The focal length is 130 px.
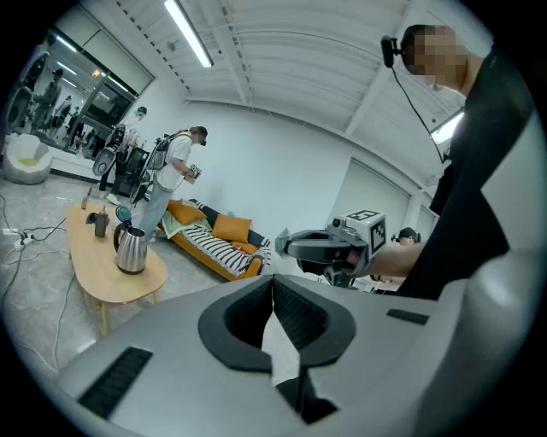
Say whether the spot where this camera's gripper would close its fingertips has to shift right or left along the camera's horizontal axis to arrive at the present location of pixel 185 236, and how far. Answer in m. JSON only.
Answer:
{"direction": "left", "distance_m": 1.007}

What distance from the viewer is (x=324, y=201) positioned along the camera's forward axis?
1823 millimetres

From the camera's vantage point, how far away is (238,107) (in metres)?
2.01

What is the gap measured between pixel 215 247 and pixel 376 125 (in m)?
2.71

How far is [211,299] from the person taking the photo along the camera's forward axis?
2.75 inches

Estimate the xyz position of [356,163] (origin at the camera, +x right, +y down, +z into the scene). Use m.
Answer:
(1.386, -0.866, 1.819)

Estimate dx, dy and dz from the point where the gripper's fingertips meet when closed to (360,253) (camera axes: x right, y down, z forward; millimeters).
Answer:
(143, 11, 83)

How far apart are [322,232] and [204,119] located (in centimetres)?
308.4

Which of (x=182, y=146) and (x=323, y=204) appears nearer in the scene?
(x=182, y=146)

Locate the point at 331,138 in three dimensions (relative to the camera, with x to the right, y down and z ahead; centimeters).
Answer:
(96.2, -127.5, 183.1)

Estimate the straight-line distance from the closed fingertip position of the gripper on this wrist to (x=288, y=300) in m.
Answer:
0.03

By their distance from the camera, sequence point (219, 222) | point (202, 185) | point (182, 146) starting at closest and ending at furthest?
point (182, 146) < point (219, 222) < point (202, 185)

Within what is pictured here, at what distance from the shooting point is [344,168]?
180.4 centimetres

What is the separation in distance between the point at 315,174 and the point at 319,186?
192 millimetres

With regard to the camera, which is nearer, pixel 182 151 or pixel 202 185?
pixel 182 151

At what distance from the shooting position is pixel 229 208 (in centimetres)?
196.0

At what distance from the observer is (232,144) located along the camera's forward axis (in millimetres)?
1988

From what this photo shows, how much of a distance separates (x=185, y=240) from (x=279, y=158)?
1727mm

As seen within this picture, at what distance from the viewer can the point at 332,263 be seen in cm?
21.3

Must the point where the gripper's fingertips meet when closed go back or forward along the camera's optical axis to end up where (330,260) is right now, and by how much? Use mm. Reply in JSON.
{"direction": "forward", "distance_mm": 82}

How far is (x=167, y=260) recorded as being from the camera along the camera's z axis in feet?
3.88

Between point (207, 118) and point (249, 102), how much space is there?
0.95 m

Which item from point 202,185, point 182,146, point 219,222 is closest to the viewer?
point 182,146

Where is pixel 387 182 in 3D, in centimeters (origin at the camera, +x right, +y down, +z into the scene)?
(199.4, -58.5, 176.3)

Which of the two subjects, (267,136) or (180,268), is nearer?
(180,268)

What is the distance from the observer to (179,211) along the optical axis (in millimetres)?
1413

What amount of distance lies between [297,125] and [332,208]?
1.49m
